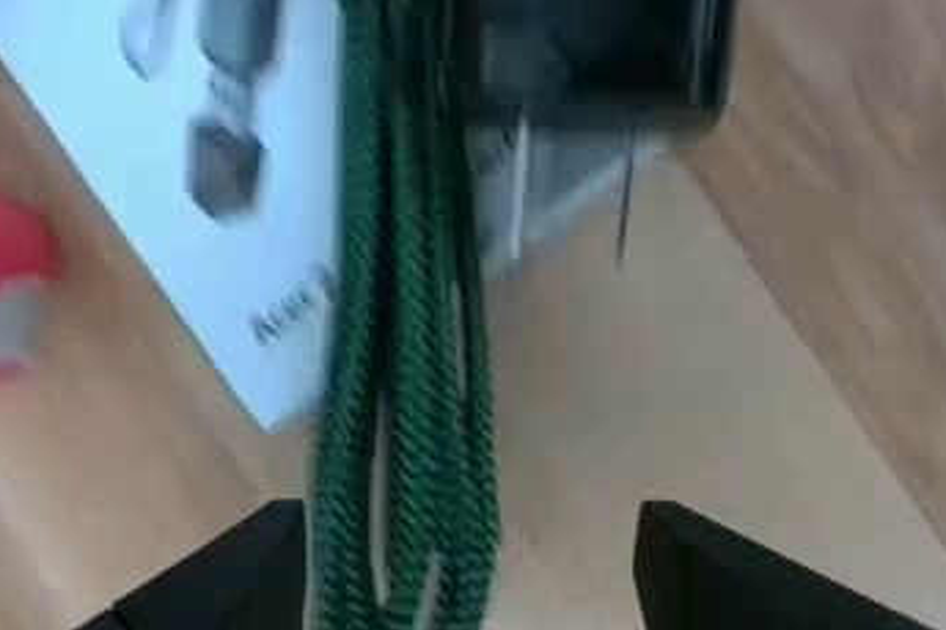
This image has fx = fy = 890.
| end effector aim correction toward the white card seen at column 105, row 108 | 55 mm left, 49 mm up. |
